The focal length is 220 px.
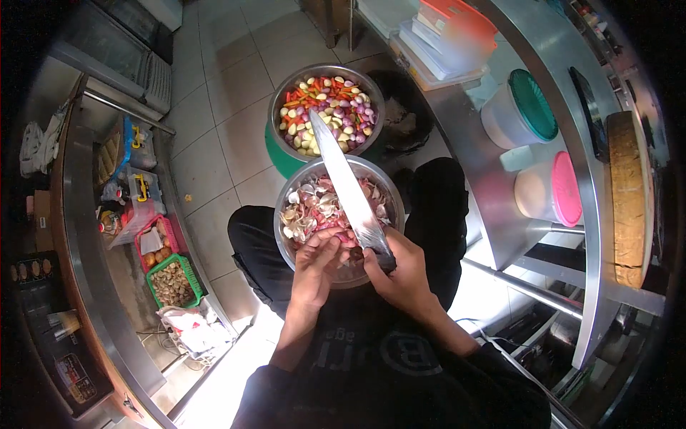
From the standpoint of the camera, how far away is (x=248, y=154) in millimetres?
1078

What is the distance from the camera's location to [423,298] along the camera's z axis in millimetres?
299

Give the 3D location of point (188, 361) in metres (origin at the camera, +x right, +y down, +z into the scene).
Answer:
(-1.027, 0.976, 0.947)

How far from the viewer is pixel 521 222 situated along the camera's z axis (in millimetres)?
681

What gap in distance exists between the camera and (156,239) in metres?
0.797

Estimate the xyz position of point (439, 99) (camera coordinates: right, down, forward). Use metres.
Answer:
(0.361, -0.429, 0.671)

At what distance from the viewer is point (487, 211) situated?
2.297ft

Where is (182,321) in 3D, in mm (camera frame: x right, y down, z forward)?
(-811, 534, 794)

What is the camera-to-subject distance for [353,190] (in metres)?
0.273

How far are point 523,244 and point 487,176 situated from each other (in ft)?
1.126

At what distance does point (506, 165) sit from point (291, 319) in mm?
913

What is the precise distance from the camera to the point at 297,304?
349mm

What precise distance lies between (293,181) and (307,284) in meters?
0.252

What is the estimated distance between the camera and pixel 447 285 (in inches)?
18.22

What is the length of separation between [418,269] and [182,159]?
1439mm

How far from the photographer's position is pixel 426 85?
2.037 feet

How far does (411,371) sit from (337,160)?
0.960 ft
